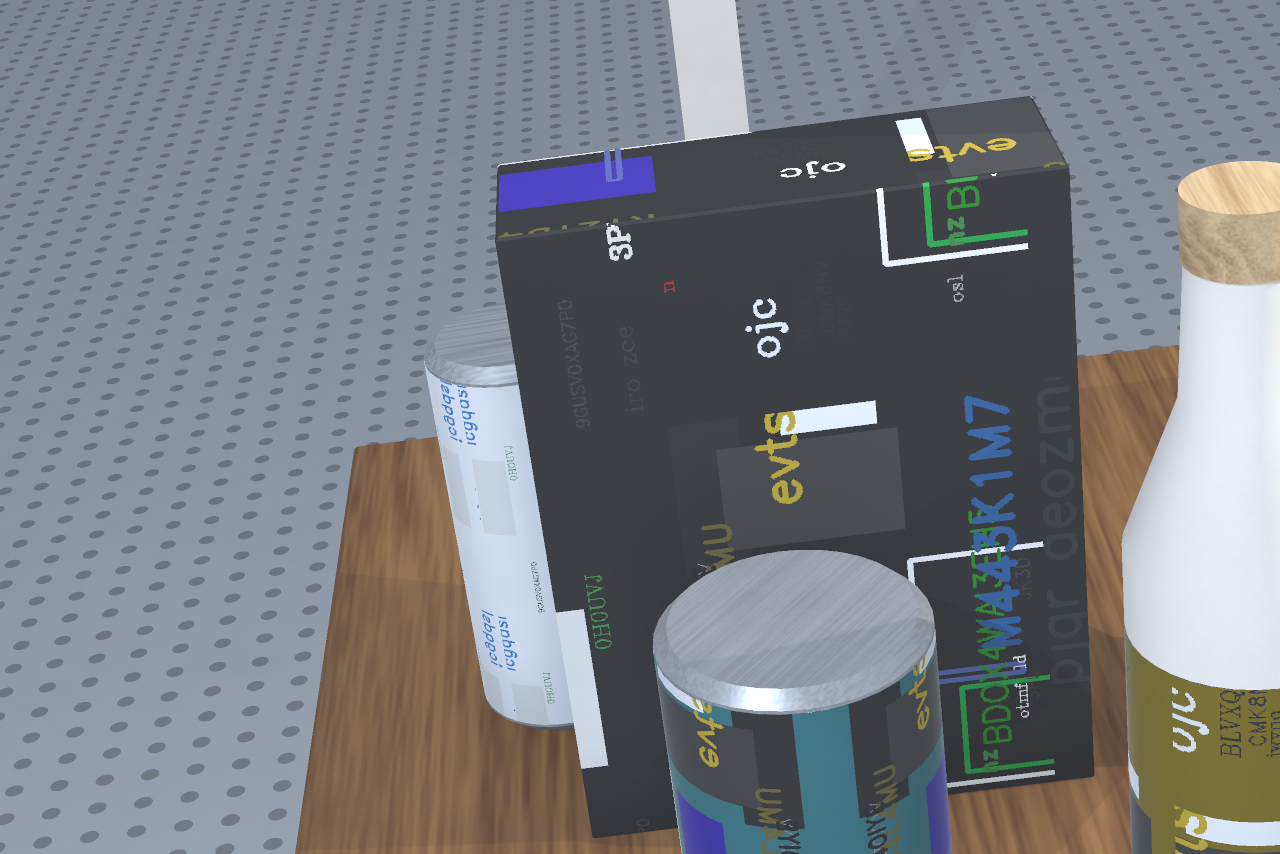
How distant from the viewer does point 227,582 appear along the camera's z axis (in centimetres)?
235.3

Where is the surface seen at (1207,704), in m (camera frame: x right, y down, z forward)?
(0.136, 0.066, 0.581)

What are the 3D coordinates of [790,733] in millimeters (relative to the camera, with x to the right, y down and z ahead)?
(38, 77, 609)

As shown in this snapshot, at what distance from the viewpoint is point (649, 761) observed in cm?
72.9

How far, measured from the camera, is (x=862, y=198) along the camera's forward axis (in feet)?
2.120

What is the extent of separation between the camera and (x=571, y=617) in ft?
2.310

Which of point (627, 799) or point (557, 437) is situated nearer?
point (557, 437)

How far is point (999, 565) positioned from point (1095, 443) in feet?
0.749

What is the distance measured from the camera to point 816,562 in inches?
25.90

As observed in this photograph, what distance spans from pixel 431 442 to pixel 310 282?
201.2 cm

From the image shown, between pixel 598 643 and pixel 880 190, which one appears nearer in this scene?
pixel 880 190

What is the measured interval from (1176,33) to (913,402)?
2.806 meters

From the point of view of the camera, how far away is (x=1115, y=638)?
2.633ft

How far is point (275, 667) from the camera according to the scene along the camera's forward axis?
2.209m

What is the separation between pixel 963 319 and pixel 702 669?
12.5cm

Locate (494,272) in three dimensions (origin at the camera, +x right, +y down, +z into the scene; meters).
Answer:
(-0.175, -0.186, 2.921)

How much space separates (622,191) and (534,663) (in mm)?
182

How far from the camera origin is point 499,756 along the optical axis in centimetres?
78.6

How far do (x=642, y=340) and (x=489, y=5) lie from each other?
3.236 m

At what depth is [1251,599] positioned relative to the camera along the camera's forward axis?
0.564 m

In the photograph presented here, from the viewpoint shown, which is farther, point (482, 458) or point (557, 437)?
point (482, 458)
